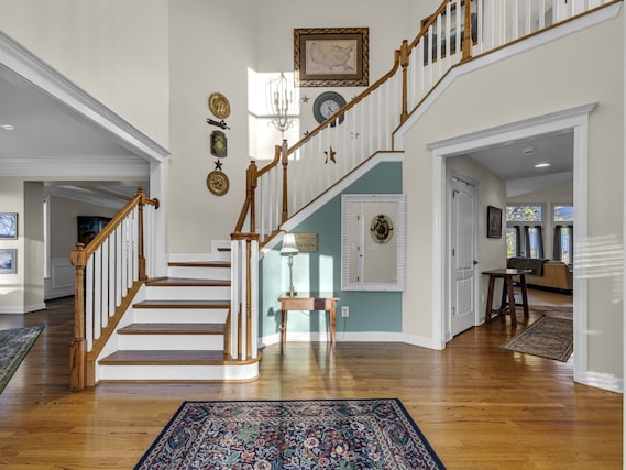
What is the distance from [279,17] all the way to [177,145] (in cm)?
295

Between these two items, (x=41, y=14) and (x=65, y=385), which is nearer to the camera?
(x=41, y=14)

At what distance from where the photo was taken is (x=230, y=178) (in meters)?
5.06

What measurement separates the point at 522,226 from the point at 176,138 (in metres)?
10.7

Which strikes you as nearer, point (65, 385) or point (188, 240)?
point (65, 385)

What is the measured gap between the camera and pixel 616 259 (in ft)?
9.48

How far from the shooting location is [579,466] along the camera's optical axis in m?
1.95

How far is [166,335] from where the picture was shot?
314 cm

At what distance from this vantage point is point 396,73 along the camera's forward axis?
4.63 metres

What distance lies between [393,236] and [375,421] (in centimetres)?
228

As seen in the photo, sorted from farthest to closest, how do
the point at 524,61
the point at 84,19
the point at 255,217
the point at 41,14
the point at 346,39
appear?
the point at 346,39 > the point at 255,217 > the point at 524,61 > the point at 84,19 > the point at 41,14

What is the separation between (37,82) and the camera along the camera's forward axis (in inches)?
88.8

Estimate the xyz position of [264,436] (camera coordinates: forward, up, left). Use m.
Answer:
(2.17, -1.29, 0.31)

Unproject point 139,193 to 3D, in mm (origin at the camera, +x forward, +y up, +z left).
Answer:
(3673, 458, 1907)

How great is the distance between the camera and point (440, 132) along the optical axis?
388cm

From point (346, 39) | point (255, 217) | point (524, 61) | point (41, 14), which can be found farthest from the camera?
point (346, 39)

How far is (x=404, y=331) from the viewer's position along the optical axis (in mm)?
4174

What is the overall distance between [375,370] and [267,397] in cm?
112

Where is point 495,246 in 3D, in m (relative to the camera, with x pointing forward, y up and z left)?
(5.87, -0.19, -3.11)

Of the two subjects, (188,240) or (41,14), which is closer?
(41,14)

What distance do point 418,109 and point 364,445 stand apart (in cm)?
352

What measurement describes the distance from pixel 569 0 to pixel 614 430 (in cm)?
363

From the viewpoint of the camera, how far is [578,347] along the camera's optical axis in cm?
307
